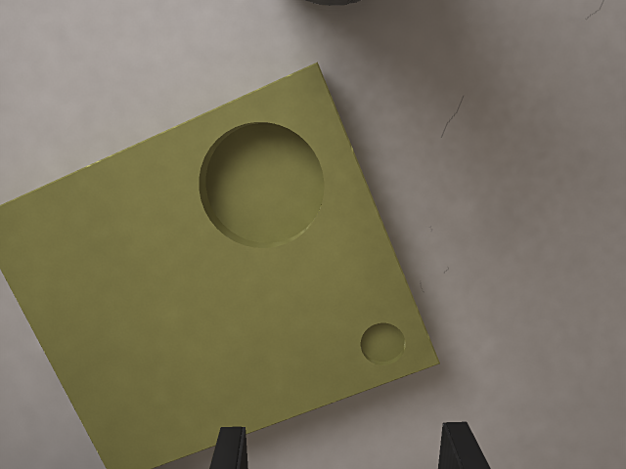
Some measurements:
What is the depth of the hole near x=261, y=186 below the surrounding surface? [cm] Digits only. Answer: 0.9
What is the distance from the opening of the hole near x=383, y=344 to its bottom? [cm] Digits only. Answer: 0.3
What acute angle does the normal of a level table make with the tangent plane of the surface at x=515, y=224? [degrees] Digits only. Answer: 90
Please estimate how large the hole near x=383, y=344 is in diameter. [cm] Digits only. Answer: 1.6
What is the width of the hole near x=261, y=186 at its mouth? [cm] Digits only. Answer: 4.2
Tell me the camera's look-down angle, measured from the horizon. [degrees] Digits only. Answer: 79
